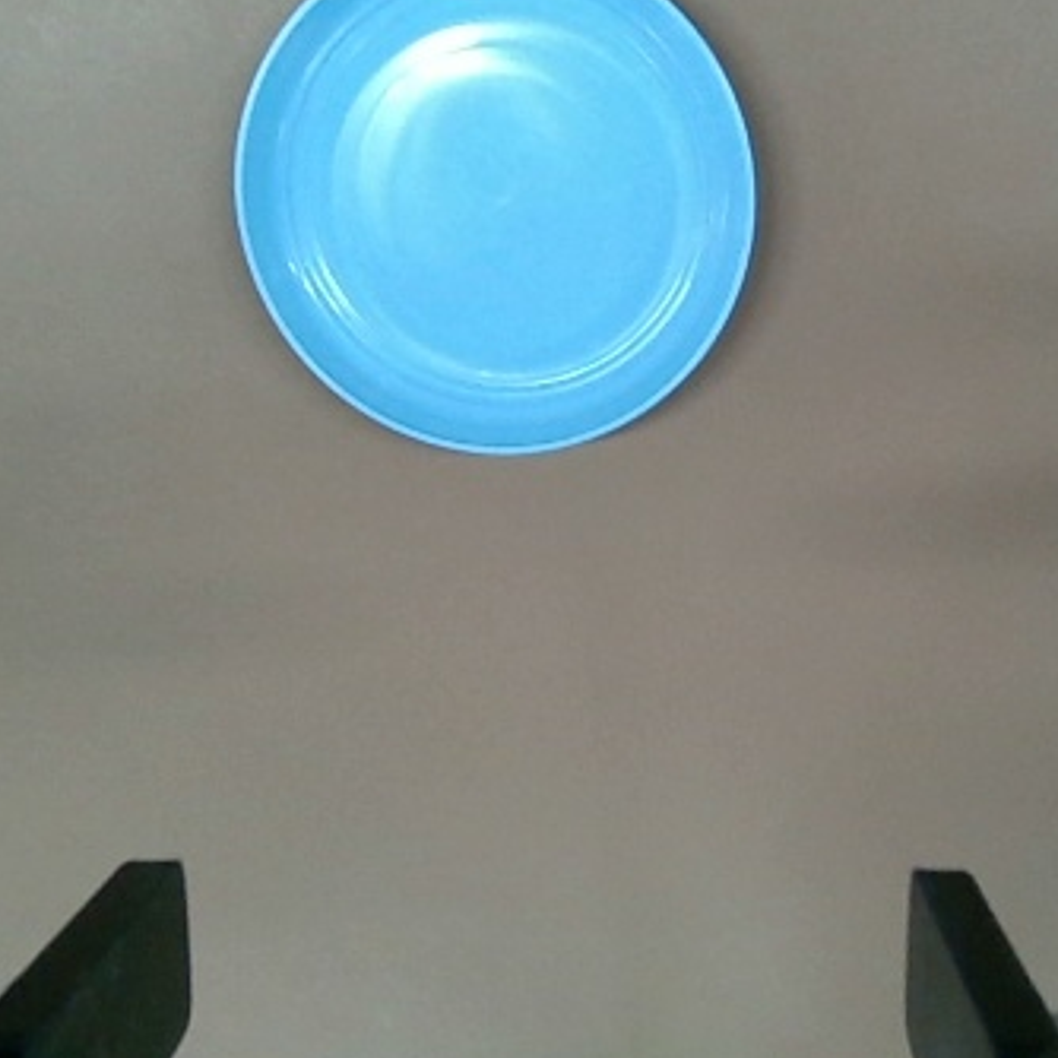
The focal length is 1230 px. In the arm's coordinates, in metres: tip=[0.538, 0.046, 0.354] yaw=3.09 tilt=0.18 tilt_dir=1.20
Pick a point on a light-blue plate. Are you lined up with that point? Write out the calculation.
Light-blue plate: pixel (495, 166)
Going straight down, the gripper lands at: (653, 353)
Error right in the picture ≈ -0.062 m
Error up in the picture ≈ 0.074 m
Picture right, in the arm's axes = (cos(yaw), sin(yaw)) = (cos(3.09), sin(3.09)) = (-0.999, 0.052)
Picture up, in the arm's axes = (-sin(yaw), cos(yaw)) = (-0.052, -0.999)
Move = error right × picture right + error up × picture up = -0.062 × (-0.999, 0.052) + 0.074 × (-0.052, -0.999) = (0.058, -0.077) m
New position = tip + move = (0.538, 0.046) + (0.058, -0.077) = (0.596, -0.031) m
Length of the move = √(0.058² + (-0.077)²) = 0.096 m
Lined up (within 0.02 m)? 0.096 ≥ 0.02, so no
